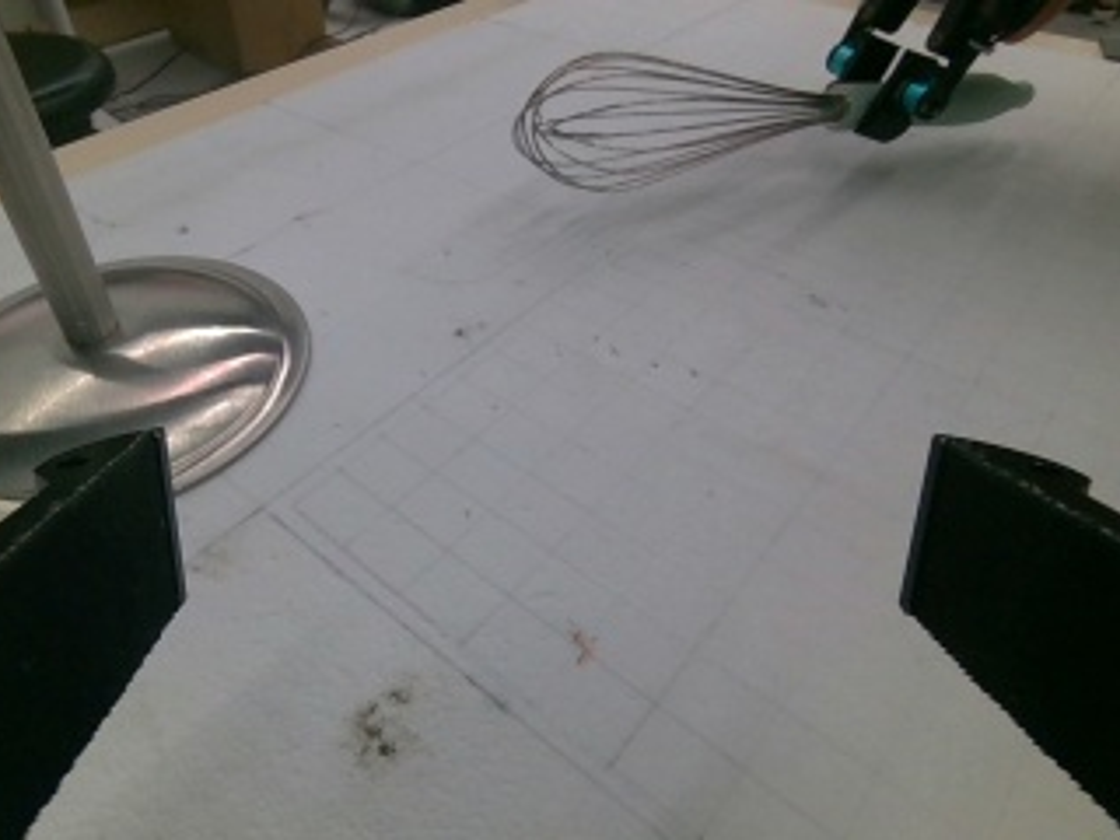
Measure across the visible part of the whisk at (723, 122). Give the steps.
Real span ≈ 17.1 cm
Endpoints: (516, 122), (841, 122)
Span in pixels = 841 - 516 = 325 px
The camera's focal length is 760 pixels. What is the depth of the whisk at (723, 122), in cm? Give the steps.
Distance = focal length * real span / span in pixels = 760 * 17.1 / 325 = 40.0 cm
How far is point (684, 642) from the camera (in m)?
0.20
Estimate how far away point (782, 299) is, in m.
0.31
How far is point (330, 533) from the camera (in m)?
0.23
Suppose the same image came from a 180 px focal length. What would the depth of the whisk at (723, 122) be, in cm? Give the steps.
Distance = focal length * real span / span in pixels = 180 * 17.1 / 325 = 9.5 cm
